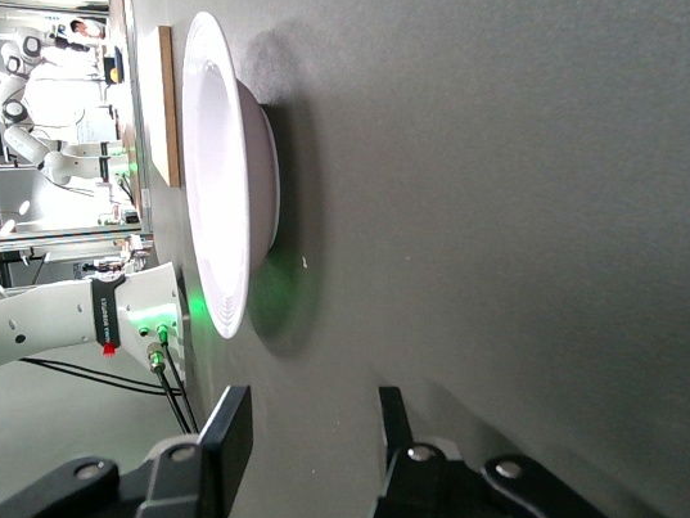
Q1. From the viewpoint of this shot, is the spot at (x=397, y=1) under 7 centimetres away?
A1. No.

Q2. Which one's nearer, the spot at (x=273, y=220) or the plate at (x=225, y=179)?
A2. spot at (x=273, y=220)

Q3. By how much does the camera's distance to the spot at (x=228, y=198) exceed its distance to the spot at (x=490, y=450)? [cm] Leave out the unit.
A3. 23.9

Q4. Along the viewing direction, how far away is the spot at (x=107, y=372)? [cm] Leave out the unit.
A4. 95.8

